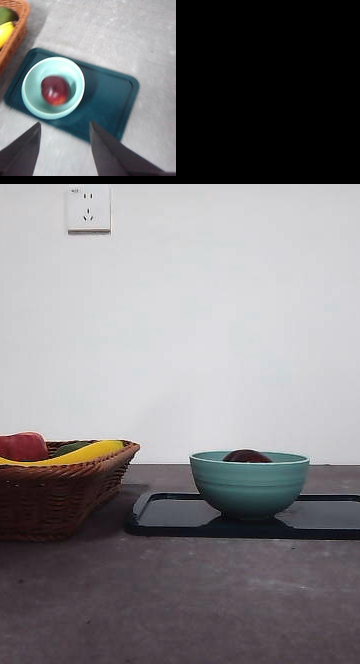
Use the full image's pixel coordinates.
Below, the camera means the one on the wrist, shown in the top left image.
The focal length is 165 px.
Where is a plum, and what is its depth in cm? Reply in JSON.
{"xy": [55, 90], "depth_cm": 30.8}
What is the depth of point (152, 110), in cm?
32.5
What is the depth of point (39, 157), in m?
0.331
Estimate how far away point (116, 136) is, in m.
0.317
